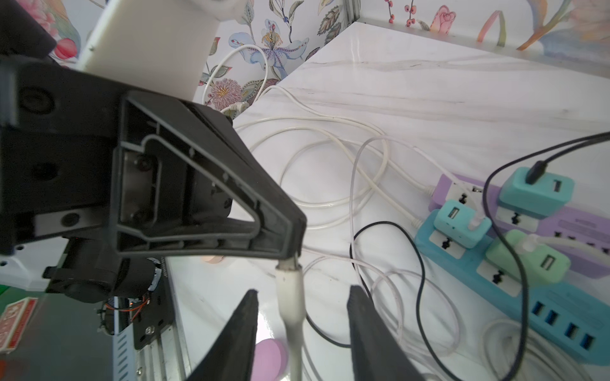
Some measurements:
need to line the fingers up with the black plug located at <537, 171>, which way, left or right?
right
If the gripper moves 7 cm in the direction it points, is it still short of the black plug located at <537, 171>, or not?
yes
